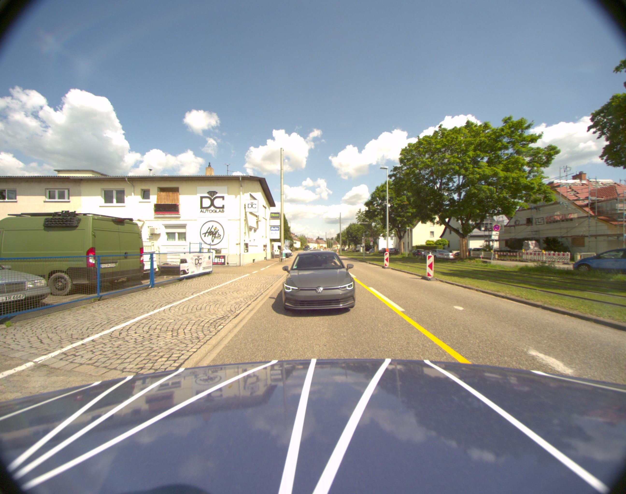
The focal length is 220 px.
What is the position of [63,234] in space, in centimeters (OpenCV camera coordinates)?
(-757, -45, 665)

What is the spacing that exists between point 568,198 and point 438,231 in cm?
3476

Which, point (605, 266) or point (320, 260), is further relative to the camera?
point (605, 266)

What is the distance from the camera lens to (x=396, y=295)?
24.0ft

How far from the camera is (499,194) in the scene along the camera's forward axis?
60.9ft

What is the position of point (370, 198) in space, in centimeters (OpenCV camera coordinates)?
(1023, -914, 3963)

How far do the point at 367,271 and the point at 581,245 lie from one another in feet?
89.6

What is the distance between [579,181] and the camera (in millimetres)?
27916

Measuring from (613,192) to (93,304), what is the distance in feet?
140

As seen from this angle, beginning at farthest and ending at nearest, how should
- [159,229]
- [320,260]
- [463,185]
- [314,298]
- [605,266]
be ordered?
[463,185]
[159,229]
[605,266]
[320,260]
[314,298]

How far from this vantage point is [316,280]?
5.26 metres

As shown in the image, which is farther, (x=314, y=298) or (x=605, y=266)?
(x=605, y=266)

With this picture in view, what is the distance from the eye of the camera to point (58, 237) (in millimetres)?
6633

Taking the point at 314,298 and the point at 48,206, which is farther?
the point at 48,206

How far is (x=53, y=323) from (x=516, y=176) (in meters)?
27.3

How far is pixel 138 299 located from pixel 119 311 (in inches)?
57.6

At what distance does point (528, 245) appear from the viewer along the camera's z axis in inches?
1020

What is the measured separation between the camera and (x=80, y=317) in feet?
16.9

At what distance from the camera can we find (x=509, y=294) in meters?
7.60

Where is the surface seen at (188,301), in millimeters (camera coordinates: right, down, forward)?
(-3834, 1590, 6709)

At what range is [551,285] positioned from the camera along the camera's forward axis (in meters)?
9.49

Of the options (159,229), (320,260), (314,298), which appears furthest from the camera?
(159,229)

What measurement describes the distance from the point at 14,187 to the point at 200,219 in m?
15.4
